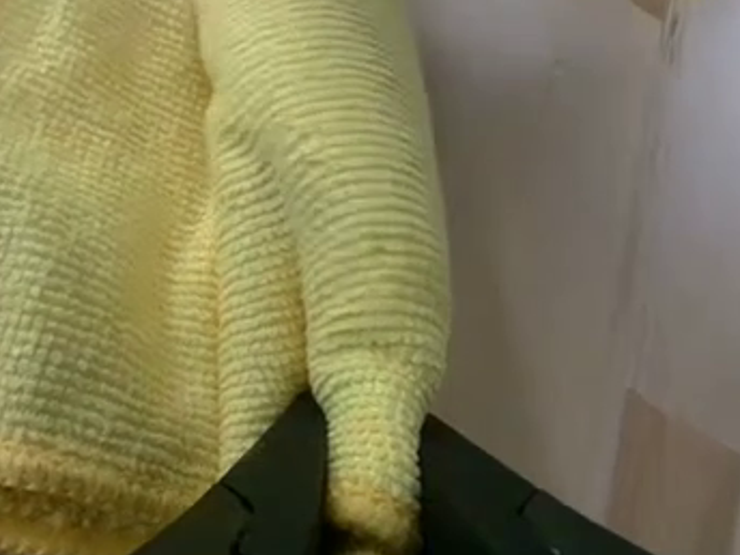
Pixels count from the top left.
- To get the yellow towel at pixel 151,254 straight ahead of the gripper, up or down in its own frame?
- It's up.
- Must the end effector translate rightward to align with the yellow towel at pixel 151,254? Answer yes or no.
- no
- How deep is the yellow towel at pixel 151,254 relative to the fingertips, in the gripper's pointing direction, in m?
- 0.015 m in the pointing direction.
